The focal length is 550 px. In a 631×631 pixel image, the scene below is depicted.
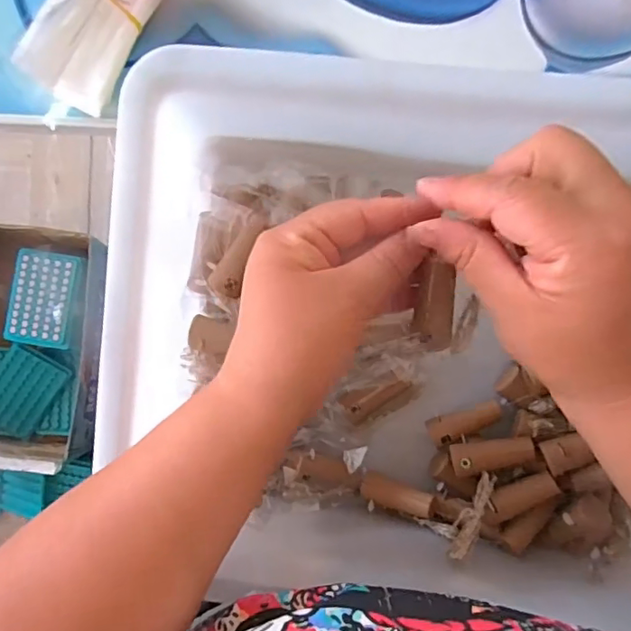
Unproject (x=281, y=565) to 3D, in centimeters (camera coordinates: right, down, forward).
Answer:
(-2.2, 15.4, 32.4)

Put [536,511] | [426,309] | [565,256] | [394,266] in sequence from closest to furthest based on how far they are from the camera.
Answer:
[565,256] → [394,266] → [426,309] → [536,511]

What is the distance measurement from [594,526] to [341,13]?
358 mm

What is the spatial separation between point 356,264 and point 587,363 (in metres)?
0.105

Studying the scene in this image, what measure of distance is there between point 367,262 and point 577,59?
0.218m

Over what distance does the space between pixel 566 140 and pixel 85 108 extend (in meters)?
0.275

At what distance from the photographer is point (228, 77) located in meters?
0.292

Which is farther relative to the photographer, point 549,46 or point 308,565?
point 549,46

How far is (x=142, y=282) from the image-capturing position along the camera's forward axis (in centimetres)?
29.1

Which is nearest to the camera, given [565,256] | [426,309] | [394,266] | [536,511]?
[565,256]

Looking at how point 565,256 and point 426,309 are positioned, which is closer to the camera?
point 565,256

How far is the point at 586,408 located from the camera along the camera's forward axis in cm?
25.6

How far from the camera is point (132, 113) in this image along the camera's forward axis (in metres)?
0.279

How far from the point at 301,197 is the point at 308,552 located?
224mm

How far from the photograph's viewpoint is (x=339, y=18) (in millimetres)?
372

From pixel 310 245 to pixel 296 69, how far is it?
9.8cm

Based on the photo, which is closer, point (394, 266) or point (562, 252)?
point (562, 252)

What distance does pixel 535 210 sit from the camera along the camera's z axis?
217 millimetres

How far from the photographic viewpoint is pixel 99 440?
0.283 metres

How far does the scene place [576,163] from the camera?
0.738 ft

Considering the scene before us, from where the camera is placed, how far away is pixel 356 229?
0.260 meters

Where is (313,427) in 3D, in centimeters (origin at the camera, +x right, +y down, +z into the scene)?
(-0.2, 8.1, 38.6)

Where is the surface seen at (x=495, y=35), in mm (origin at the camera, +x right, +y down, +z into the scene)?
(110, -173, 370)
